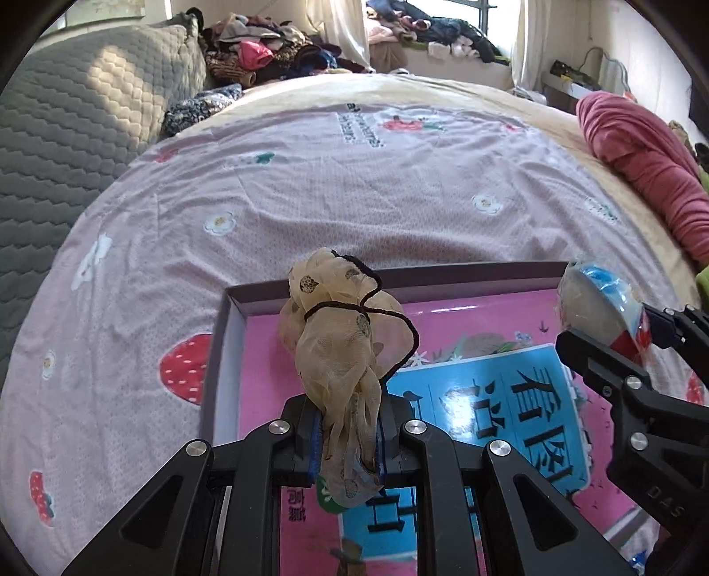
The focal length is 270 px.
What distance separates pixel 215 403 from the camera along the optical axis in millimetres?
135

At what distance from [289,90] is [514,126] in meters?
0.772

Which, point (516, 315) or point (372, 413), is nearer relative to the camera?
point (372, 413)

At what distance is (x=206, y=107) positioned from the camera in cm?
63.9

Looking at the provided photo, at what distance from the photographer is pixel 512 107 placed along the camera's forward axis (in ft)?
2.168

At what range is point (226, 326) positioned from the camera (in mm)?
162

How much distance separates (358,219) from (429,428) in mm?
195

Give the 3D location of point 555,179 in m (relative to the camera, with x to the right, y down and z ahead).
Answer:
(0.311, -0.188, 0.295)

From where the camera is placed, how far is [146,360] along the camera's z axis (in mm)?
169

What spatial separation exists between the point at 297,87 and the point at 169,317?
1011 mm

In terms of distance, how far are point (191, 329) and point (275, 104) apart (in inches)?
29.16

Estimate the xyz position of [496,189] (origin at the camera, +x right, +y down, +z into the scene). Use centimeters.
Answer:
(16.8, -13.1, 26.1)

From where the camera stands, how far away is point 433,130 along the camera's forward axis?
0.380 metres

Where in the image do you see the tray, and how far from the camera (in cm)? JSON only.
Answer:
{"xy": [465, 273], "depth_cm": 17.9}

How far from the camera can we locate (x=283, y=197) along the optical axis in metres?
0.259

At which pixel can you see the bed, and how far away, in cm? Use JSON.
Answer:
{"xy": [309, 186], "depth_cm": 26.9}

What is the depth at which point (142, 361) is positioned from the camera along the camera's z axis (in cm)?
16.8

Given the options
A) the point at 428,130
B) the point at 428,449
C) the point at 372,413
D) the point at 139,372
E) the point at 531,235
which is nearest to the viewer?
the point at 428,449

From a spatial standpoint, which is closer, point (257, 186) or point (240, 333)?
point (240, 333)

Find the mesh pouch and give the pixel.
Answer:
(341, 336)
